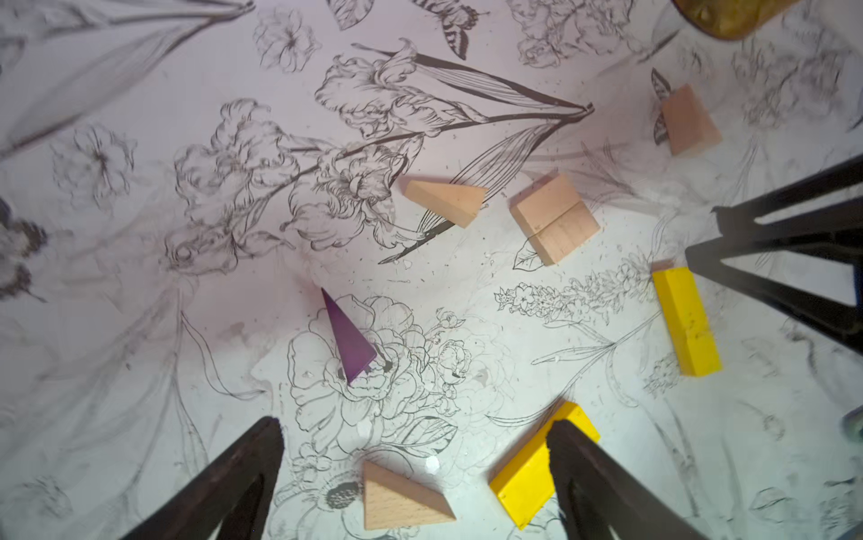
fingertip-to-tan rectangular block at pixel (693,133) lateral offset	28.0 cm to the right
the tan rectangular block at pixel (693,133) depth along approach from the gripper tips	26.6 cm
